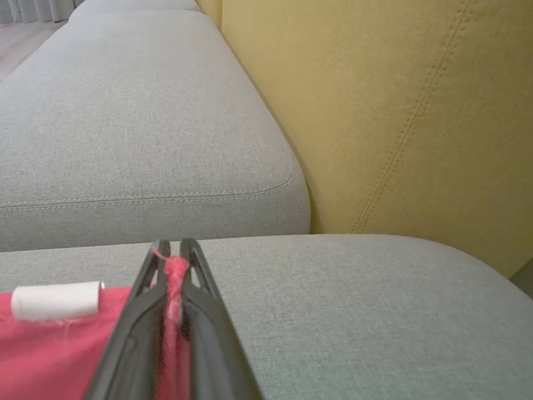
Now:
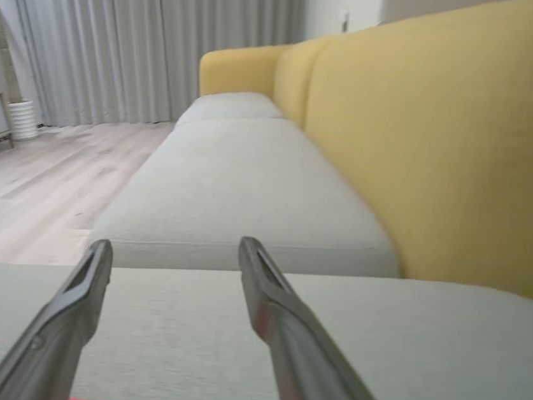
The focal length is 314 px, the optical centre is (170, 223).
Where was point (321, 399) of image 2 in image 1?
on the gripper
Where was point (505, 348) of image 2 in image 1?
[438, 367]
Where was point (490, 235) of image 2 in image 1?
[420, 167]
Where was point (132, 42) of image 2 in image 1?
out of view
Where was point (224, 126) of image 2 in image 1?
[119, 21]
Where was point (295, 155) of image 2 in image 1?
[199, 58]
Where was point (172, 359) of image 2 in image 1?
out of view
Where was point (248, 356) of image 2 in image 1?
out of view
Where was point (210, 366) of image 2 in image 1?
out of view
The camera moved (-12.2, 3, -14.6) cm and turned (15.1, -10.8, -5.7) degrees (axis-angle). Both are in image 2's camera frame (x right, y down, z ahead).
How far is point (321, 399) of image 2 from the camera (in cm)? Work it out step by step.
In image 1: it moves with the camera, so can't triangulate
Depth by eye ≈ 5.8 cm
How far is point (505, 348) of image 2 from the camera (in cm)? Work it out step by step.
In image 1: (438, 367)
Lens distortion: too large to triangulate
Depth by eye ≈ 26.3 cm
